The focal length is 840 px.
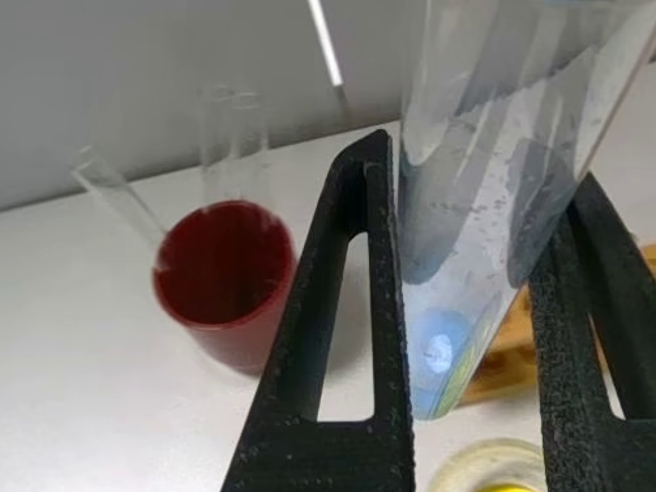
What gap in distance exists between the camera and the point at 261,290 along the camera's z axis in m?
0.554

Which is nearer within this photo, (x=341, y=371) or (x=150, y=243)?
(x=341, y=371)

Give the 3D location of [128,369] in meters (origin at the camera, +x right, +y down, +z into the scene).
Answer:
(-0.131, 0.082, 0.578)

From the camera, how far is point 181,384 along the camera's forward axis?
0.564 m

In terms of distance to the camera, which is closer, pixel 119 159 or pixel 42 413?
pixel 42 413

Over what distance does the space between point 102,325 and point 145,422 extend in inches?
3.19

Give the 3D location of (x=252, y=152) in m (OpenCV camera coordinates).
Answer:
(-0.056, -0.072, 0.640)

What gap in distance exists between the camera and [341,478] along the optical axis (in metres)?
0.078

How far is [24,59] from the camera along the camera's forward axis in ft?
1.732

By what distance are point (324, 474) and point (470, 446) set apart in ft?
1.410

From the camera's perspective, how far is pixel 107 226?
63.9 centimetres

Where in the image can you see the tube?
(535, 38)

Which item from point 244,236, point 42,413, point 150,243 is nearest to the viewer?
point 244,236

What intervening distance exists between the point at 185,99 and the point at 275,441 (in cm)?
52.4

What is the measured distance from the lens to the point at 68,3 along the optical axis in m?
0.496

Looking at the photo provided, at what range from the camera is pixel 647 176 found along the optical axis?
1.855 ft

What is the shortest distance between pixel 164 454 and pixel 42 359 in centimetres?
11.8

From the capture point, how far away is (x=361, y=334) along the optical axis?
1.808 ft
